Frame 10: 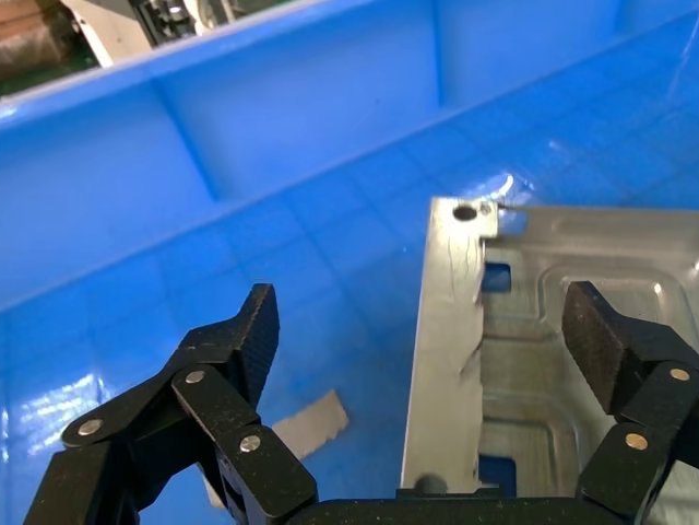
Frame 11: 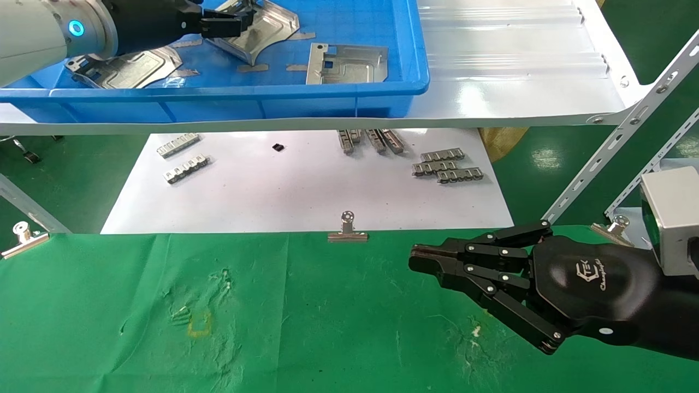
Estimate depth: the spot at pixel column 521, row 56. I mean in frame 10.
Roughly 34.1 cm from the viewpoint.
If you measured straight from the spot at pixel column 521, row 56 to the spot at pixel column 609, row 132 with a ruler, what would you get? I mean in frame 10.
That's roughly 8.7 cm.
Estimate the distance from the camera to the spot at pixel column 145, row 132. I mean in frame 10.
I'd estimate 26.0 cm.
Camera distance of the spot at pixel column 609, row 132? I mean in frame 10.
About 31.2 cm from the camera.
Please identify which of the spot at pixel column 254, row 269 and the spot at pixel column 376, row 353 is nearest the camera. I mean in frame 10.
The spot at pixel column 376, row 353 is nearer the lens.
